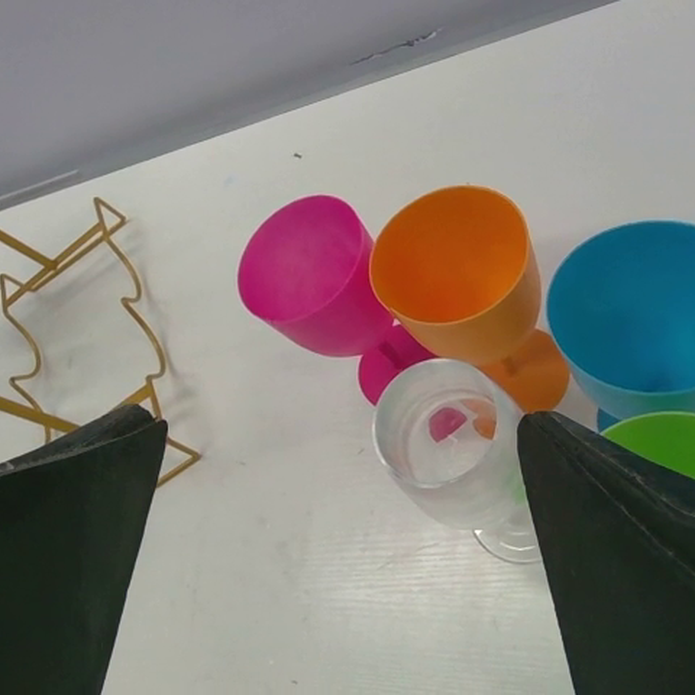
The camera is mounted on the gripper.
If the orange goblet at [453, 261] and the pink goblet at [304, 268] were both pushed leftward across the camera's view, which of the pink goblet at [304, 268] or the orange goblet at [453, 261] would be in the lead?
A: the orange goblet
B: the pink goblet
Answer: B
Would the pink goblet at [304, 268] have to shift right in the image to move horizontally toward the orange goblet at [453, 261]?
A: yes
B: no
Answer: A
